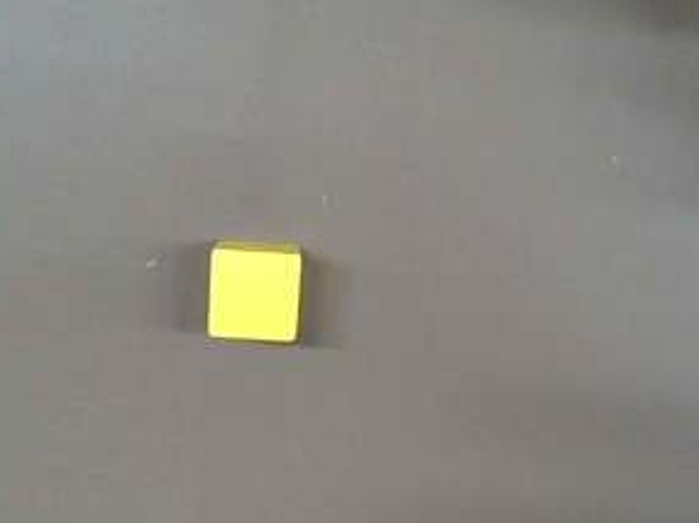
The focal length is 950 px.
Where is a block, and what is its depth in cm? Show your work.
Pixel: (255, 289)
Edge pixels: (252, 339), (257, 242)
Size in pixels = sqrt((257 - 252)^2 + (339 - 242)^2) = 97 px
True size ≈ 5.5 cm
Distance from the camera = focal length * true size / size in pixels = 950 * 5.5 / 97 = 53.9 cm
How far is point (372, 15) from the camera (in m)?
0.543
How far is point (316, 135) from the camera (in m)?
0.557
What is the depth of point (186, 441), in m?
0.593
